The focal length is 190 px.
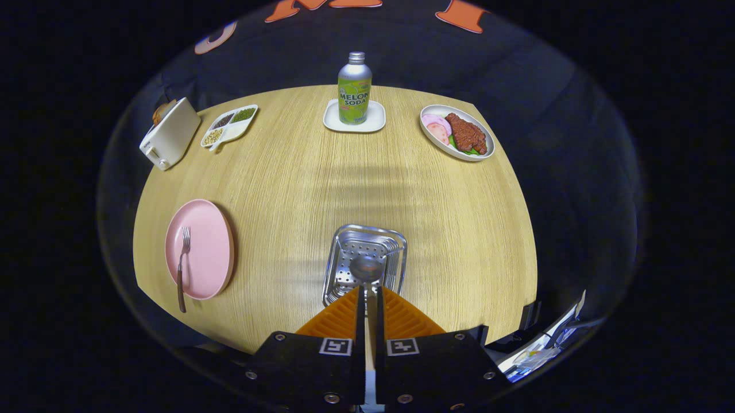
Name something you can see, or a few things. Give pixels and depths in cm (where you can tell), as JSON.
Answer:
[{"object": "holder", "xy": [344, 257], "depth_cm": 25.5}, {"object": "fork", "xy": [181, 283]}, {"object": "wooden table", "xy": [321, 189], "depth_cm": 30.8}, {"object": "pink plate", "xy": [201, 249]}, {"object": "white toaster", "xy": [169, 135]}, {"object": "green bottle", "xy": [354, 89], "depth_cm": 26.2}]

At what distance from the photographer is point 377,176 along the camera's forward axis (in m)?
0.324

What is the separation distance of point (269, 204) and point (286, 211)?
1.52 inches

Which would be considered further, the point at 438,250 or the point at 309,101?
the point at 309,101

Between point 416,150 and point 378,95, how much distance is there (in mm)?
250

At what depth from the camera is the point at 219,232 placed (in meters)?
0.250

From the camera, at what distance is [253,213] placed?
11.15 inches

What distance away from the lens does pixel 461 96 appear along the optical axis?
20.13 inches

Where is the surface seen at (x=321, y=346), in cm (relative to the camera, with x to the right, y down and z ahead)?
(-2.2, 6.7, 6.1)

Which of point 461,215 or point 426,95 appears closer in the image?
point 461,215

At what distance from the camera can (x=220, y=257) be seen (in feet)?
0.777

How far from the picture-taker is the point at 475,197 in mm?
325

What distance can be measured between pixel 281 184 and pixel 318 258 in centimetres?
16.6

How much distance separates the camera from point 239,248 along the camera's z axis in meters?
0.261

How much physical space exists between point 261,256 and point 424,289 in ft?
0.873

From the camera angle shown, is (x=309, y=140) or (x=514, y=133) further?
(x=514, y=133)

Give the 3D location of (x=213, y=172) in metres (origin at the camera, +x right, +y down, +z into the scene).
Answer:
(-0.358, -0.109, 0.303)

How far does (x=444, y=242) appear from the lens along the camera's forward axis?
0.959 ft
